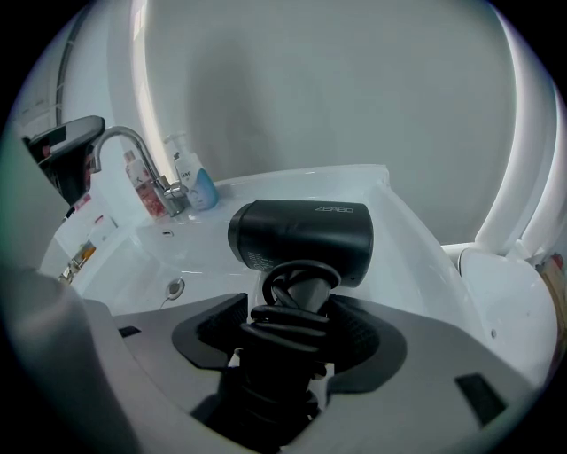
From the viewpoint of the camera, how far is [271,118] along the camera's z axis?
30.5 cm

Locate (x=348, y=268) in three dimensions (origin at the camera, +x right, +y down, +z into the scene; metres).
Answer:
(0.052, 0.034, 0.104)

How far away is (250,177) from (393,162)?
0.397m

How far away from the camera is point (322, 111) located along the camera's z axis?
27.3 centimetres

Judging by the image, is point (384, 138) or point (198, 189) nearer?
point (198, 189)

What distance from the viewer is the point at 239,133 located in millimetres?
342

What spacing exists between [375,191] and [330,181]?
9.1cm

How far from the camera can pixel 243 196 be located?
0.281 metres

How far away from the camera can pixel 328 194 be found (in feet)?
0.849

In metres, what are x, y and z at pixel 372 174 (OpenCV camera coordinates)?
(0.171, -0.107, 0.229)

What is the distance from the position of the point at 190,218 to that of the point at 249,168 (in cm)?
24.0

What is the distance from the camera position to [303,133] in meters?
0.317

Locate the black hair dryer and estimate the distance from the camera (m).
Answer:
(301, 233), 0.107 m

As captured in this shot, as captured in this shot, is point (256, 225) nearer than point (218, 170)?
Yes

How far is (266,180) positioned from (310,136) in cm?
19.1

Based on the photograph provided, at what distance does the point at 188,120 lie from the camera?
1.068 ft

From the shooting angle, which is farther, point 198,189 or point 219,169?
point 219,169

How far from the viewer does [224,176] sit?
1.430ft
